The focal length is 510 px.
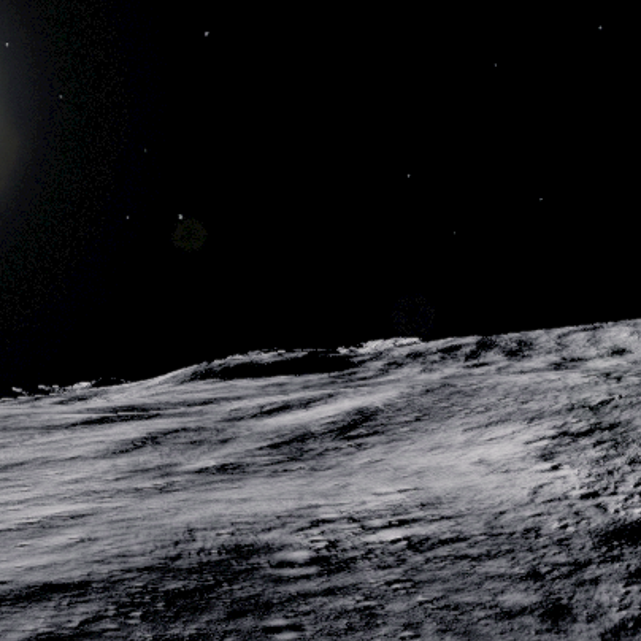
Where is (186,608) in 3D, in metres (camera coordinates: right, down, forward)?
(-3.38, 7.05, 13.07)

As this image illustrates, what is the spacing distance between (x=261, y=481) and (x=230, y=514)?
6523 millimetres

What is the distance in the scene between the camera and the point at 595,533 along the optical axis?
18139 millimetres

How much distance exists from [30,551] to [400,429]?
101ft

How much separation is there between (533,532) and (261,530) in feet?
30.8

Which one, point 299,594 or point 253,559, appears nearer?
point 299,594

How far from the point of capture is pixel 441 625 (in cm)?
1256

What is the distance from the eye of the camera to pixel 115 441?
145 feet

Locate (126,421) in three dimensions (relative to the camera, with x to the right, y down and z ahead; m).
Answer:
(-24.97, 12.74, 64.46)

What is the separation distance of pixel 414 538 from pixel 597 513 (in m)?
7.17

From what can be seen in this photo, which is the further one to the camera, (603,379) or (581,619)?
(603,379)

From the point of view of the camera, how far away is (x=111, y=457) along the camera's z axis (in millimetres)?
36825

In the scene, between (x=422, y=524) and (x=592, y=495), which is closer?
(x=422, y=524)

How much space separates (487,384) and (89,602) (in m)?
57.5

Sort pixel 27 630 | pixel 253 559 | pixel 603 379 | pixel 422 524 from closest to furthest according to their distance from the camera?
pixel 27 630 < pixel 253 559 < pixel 422 524 < pixel 603 379

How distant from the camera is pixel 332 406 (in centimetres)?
6080

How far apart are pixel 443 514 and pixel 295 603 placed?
29.4ft

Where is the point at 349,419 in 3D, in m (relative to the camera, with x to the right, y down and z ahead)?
(2.48, 9.15, 48.92)

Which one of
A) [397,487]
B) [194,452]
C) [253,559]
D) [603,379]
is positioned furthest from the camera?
[603,379]

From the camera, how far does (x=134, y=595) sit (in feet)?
44.9

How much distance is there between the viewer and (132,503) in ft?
76.0

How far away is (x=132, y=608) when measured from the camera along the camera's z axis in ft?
42.6

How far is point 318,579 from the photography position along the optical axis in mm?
14941
